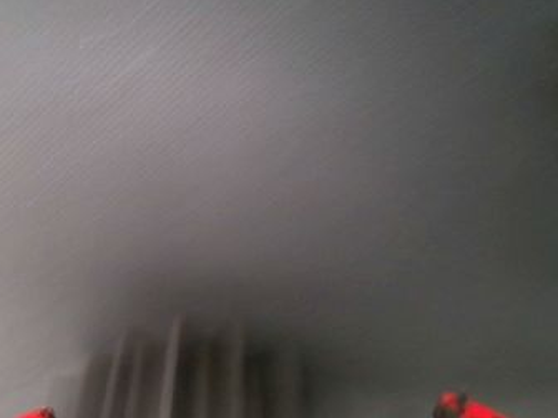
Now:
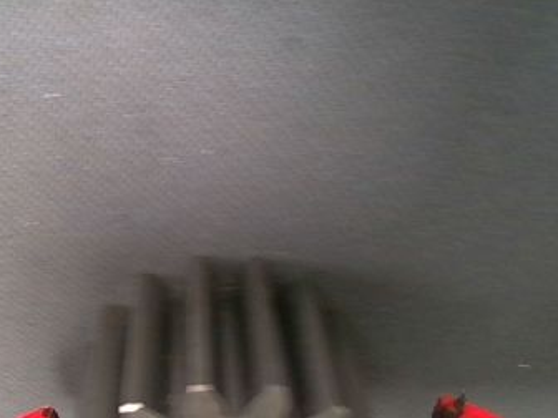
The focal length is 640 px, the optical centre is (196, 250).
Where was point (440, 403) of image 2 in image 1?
on the gripper
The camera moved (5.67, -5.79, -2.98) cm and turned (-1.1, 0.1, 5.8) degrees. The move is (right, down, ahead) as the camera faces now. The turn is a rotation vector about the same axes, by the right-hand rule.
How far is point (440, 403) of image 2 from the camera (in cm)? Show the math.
In image 1: it moves with the camera, so can't triangulate
Estimated depth ≈ 8.4 cm
